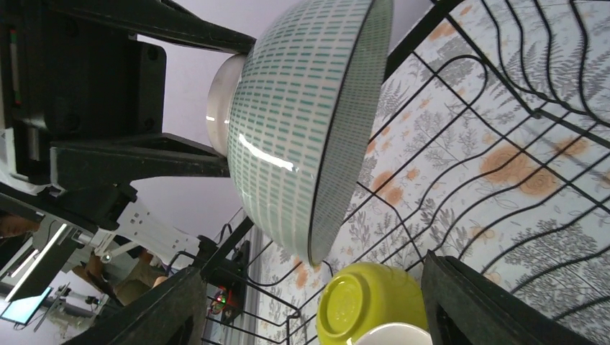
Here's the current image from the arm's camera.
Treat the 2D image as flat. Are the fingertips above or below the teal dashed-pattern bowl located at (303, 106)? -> Below
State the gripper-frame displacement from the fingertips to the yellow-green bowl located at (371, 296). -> Right: 0.051 m, down: 0.136 m, forward: 0.125 m
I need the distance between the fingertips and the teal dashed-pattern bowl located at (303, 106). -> Approx. 0.054 m
